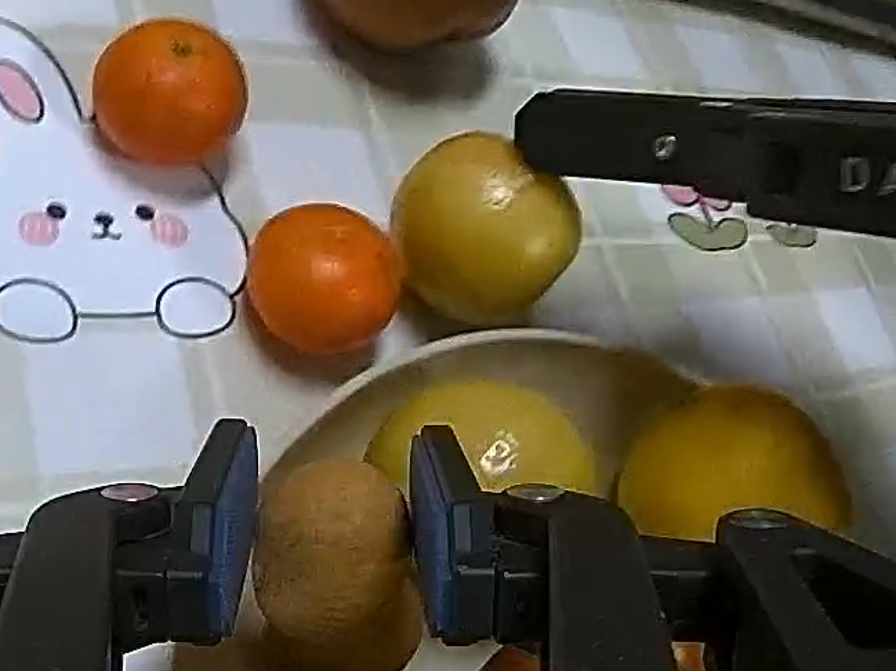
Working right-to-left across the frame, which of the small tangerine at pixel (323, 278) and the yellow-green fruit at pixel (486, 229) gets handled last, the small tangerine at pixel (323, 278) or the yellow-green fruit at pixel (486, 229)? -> The small tangerine.
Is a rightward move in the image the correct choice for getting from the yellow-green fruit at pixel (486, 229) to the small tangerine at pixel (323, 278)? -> No.
